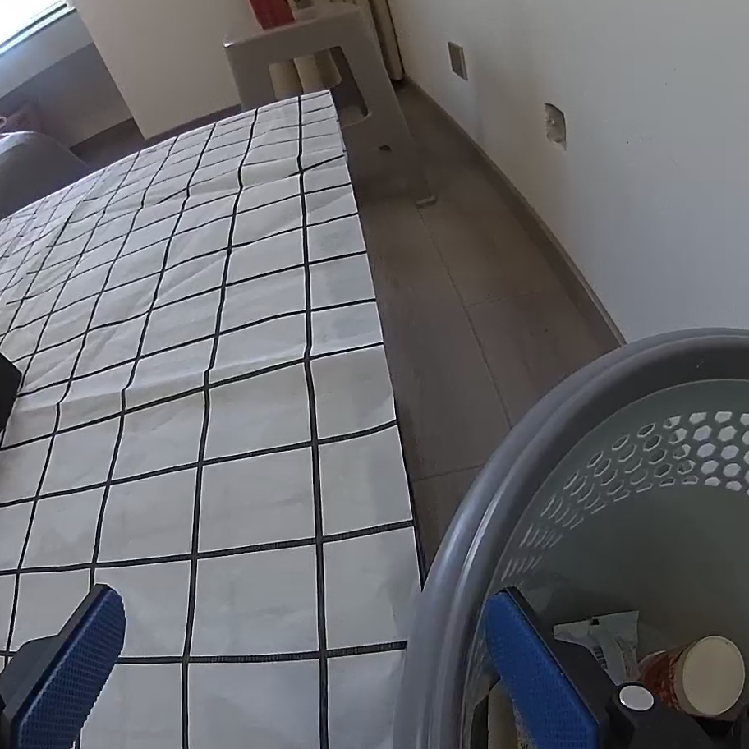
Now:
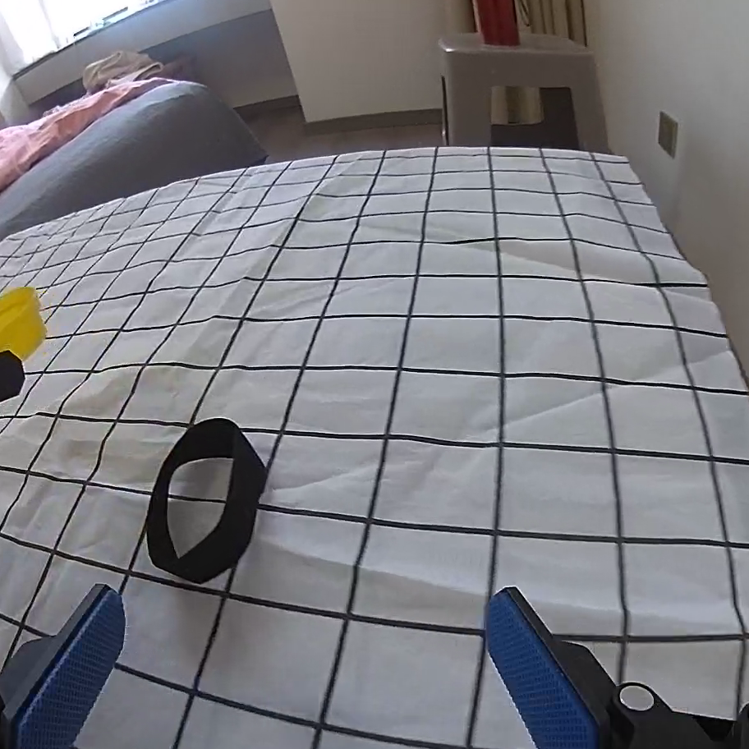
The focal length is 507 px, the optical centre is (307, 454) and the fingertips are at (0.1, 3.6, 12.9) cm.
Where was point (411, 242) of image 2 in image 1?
[132, 212]
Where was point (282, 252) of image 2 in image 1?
[53, 248]
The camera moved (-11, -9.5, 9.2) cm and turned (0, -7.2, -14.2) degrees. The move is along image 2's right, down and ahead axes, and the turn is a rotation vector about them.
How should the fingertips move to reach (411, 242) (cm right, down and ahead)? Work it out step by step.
Match in image 1: (132, 212)
Lens distortion: too large to triangulate
Depth ≈ 29.0 cm
Right of the camera ≈ 6.5 cm
Down from the camera ≈ -13.1 cm
Offset = (right, down, depth) - fingertips = (6.5, -13.1, 29.0) - (0.1, 3.6, 12.9) = (6.4, -16.7, 16.1) cm
Between the fingers? no
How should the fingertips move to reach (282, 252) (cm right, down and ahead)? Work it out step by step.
Match in image 1: (53, 248)
Lens distortion: too large to triangulate
Depth ≈ 31.7 cm
Right of the camera ≈ -1.6 cm
Down from the camera ≈ -13.4 cm
Offset = (right, down, depth) - fingertips = (-1.6, -13.4, 31.7) - (0.1, 3.6, 12.9) = (-1.7, -17.0, 18.8) cm
Between the fingers? no
